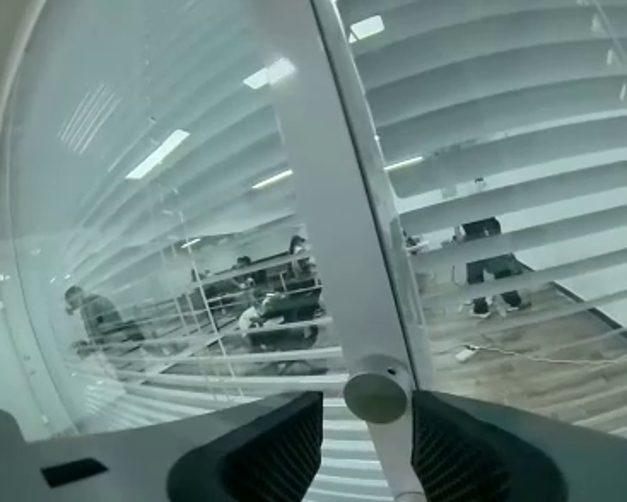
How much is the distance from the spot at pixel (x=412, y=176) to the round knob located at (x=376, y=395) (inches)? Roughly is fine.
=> ~4 inches
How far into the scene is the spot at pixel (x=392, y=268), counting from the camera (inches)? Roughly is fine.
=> ~4 inches
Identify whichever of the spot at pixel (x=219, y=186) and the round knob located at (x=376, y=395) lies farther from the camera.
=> The spot at pixel (x=219, y=186)
